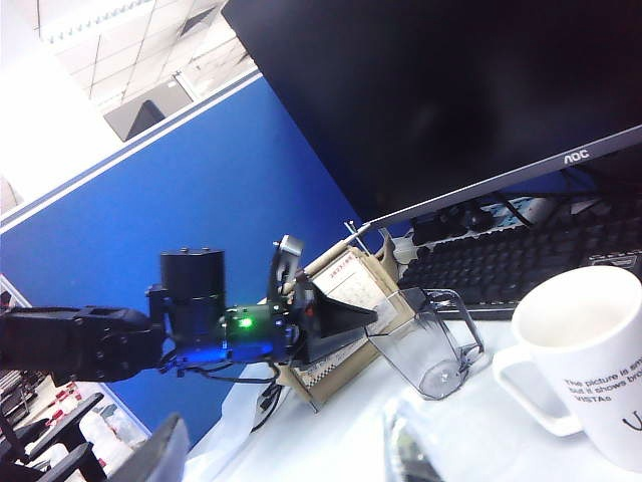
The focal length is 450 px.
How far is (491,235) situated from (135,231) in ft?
1.82

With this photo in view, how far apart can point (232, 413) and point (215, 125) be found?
49.9 centimetres

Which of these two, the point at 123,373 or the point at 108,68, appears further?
the point at 108,68

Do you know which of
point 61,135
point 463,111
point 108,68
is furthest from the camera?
point 108,68

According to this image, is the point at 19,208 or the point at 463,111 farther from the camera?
the point at 19,208

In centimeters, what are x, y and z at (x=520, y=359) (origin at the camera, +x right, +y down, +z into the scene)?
(13.7, 8.5, 32.5)

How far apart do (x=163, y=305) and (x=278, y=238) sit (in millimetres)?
459

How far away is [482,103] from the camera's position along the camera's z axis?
47.2cm

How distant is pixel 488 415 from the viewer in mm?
434

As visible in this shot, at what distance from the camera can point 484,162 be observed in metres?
0.51

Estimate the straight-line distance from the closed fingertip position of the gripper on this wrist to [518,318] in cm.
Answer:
28.0

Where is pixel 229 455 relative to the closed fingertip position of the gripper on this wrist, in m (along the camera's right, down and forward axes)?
(-0.131, 0.273, 0.564)

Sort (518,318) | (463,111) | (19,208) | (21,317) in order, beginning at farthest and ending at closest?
(19,208), (463,111), (21,317), (518,318)

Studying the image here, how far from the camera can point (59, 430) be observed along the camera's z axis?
4.996 feet

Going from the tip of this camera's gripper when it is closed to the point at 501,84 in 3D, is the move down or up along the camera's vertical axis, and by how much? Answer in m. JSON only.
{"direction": "up", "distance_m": 0.189}

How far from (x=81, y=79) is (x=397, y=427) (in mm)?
5326

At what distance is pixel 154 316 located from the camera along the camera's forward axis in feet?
1.40

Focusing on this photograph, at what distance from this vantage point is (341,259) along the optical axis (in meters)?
0.65

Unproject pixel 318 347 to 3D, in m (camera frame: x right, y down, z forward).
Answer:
(-0.009, 0.117, 0.491)

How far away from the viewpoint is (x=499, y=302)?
526 mm

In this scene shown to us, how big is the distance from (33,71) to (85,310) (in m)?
2.58

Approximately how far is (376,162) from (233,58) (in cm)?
587.7

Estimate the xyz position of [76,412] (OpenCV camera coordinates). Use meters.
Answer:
(-0.856, 0.590, 1.568)

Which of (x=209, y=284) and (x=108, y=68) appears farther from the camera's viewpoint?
(x=108, y=68)

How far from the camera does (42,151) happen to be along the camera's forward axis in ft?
7.94

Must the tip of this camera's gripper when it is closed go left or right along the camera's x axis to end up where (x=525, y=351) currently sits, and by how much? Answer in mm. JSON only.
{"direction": "right", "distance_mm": 148}

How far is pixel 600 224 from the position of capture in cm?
49.2
